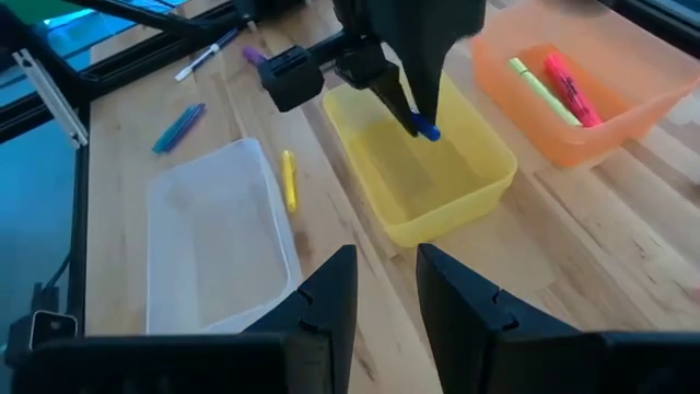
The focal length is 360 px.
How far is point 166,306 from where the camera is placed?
32.0cm

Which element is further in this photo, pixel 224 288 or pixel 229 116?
pixel 229 116

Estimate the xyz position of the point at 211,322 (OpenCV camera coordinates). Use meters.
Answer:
(-0.140, 0.121, 0.346)

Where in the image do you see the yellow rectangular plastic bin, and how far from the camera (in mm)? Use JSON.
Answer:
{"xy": [439, 213], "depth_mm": 289}

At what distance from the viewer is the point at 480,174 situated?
364 mm

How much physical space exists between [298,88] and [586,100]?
31.5 centimetres

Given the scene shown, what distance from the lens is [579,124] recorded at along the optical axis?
1.155ft

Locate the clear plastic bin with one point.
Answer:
[219, 246]

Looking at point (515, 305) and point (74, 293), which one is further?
point (74, 293)

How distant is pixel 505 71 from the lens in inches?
14.05

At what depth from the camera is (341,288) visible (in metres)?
0.075

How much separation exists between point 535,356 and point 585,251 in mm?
315

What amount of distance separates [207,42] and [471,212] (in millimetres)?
548

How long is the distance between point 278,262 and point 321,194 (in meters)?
0.088

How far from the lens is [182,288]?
35.8cm

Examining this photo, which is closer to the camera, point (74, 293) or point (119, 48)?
point (74, 293)

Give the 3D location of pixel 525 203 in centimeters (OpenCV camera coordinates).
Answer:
(16.5, 0.4, 34.2)

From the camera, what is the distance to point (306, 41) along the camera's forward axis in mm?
561

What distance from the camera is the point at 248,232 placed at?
0.392m
